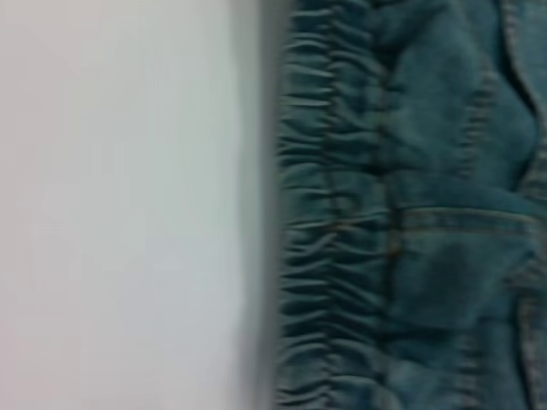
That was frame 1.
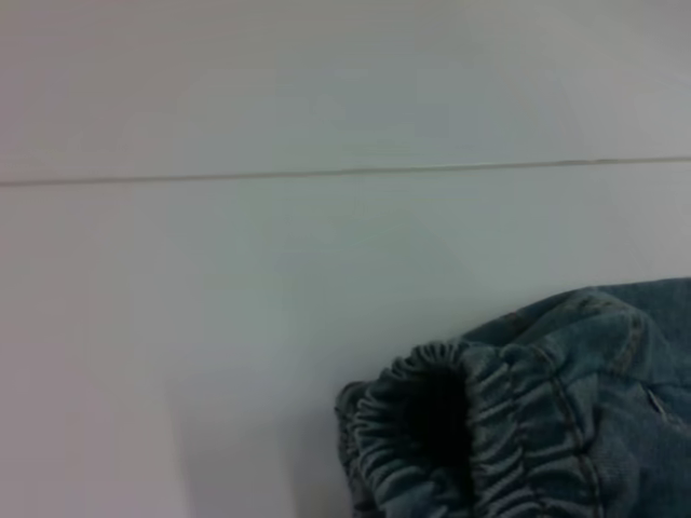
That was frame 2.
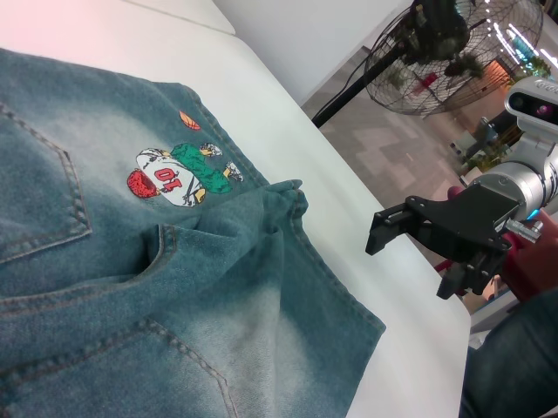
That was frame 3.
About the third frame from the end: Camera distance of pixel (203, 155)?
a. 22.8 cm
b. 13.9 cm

a

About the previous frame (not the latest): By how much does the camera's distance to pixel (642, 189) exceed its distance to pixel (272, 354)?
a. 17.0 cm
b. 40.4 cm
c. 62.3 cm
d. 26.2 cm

a

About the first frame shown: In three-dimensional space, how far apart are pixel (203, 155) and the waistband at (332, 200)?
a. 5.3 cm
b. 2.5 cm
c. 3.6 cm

a

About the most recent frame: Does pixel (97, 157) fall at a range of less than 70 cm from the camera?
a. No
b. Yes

b

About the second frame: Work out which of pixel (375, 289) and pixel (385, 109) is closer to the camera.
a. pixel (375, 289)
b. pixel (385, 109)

a

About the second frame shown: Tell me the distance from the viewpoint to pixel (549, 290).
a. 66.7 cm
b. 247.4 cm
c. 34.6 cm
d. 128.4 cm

c

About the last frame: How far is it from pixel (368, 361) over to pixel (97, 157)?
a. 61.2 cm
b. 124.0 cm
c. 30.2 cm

c

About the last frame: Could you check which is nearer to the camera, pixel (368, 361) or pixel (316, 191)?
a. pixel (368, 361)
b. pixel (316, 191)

a

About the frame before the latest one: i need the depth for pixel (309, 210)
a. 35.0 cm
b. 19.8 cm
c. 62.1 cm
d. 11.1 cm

a

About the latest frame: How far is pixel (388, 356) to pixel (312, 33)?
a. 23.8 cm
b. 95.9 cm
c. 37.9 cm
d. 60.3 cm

d

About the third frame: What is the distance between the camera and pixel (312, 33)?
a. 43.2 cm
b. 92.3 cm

b

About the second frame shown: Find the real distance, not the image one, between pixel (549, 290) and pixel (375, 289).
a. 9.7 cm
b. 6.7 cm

a

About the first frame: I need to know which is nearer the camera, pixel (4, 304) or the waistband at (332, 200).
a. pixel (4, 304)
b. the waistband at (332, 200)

a

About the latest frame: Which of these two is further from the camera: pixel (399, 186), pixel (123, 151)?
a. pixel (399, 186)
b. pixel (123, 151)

a

